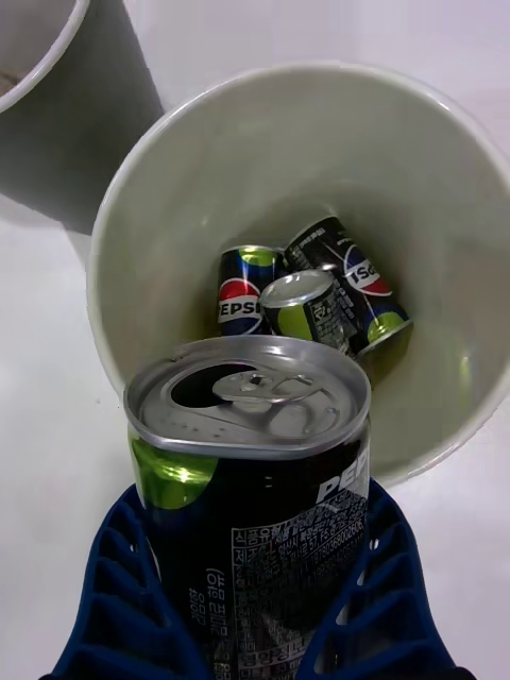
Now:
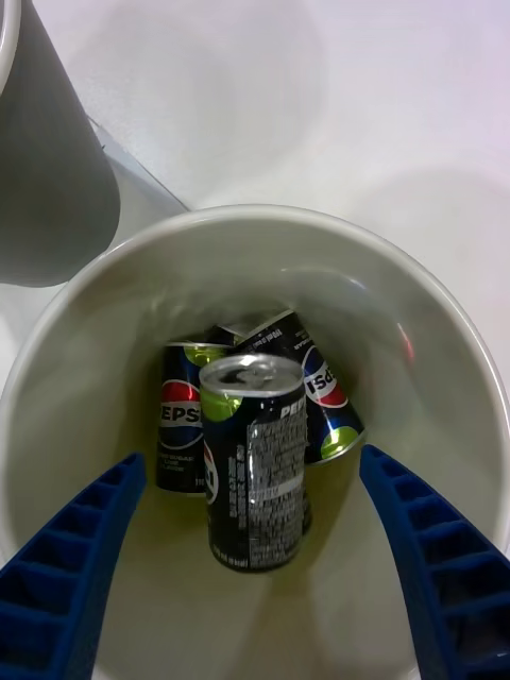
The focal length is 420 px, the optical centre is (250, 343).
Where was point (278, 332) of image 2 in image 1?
[322, 230]
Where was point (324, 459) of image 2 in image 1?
[371, 343]
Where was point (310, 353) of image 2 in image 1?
[352, 250]
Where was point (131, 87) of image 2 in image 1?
[183, 60]
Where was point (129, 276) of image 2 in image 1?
[188, 147]
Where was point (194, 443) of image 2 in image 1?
[252, 331]
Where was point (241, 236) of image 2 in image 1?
[277, 103]
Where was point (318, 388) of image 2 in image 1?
[361, 278]
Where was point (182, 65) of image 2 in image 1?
[226, 34]
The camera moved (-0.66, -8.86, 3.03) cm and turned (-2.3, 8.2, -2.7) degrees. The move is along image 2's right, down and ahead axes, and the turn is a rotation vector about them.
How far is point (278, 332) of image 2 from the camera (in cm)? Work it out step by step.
Same point in image 1: (322, 230)
Lens distortion: small
With the camera's turn undone = (322, 230) rotated by (2.3, -8.2, 2.7) degrees = (267, 216)
Shift in y = 216 − 332 = -116 px
Pixels from centre = 216 − 343 = -127 px
Depth = (focal length × move down − pixels from centre × move ahead) ÷ shift = (420 × (-8.86) − (-127) × 3.03) ÷ (-116) = (-3721.2 − (-384.81)) ÷ (-116) = -3336.39 ÷ (-116) = 28.8 cm
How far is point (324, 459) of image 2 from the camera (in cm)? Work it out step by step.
Same point in image 1: (371, 343)
Lens distortion: small
With the camera's turn undone = (371, 343) rotated by (2.3, -8.2, 2.7) degrees = (308, 331)
Shift in y = 331 − 459 = -128 px
Pixels from centre = 331 − 343 = -12 px
Depth = (focal length × move down − pixels from centre × move ahead) ÷ shift = (420 × (-8.86) − (-12) × 3.03) ÷ (-128) = (-3721.2 − (-36.36)) ÷ (-128) = -3684.84 ÷ (-128) = 28.8 cm
